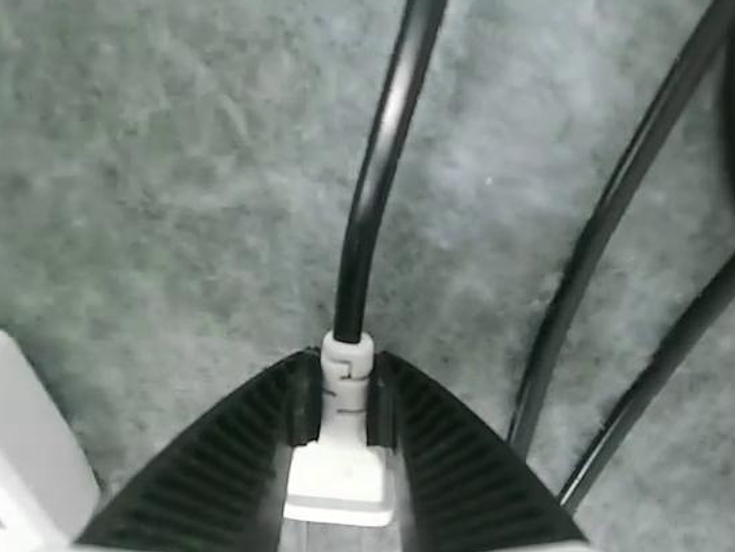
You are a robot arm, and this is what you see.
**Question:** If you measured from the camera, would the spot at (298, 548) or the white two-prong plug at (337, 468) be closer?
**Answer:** the white two-prong plug at (337, 468)

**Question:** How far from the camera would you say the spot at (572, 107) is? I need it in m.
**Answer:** ~0.116m

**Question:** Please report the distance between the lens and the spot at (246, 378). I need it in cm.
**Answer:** ~14.0cm

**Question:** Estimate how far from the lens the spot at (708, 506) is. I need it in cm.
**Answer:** ~15.1cm

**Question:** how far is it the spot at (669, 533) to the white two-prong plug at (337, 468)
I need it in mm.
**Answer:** ~87mm

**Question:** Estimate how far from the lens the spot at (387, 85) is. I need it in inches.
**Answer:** ~3.8in

